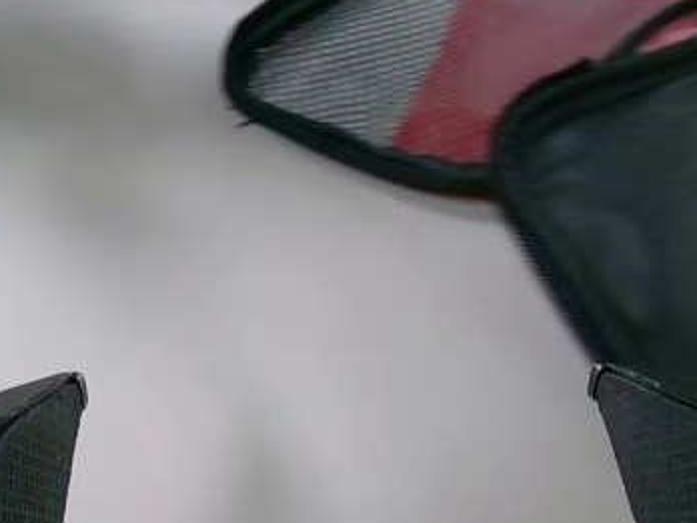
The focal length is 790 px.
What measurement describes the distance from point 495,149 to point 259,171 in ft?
0.206

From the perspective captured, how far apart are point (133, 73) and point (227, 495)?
5.69 inches

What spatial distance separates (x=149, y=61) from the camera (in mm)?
247

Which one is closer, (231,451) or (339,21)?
(231,451)

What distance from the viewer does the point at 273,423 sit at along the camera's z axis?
164 mm

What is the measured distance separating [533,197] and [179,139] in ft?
0.320

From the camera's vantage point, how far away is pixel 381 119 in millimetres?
230

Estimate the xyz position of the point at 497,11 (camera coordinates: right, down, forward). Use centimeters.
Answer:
(4.7, -7.9, 26.6)

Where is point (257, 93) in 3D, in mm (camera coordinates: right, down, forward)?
(-28, -50, 240)

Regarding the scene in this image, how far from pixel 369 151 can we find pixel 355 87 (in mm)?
29

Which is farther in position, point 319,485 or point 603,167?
point 603,167

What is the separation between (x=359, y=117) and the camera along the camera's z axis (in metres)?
0.232

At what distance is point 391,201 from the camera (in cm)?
21.1

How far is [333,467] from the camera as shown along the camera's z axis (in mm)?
158

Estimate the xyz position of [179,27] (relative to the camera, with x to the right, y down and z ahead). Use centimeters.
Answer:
(-5.5, -7.6, 25.9)

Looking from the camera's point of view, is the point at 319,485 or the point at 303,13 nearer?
the point at 319,485

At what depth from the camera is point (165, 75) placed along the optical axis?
242 mm

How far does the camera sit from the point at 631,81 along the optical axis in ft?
0.779

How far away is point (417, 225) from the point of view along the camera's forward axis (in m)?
0.205

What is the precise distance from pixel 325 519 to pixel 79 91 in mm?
155
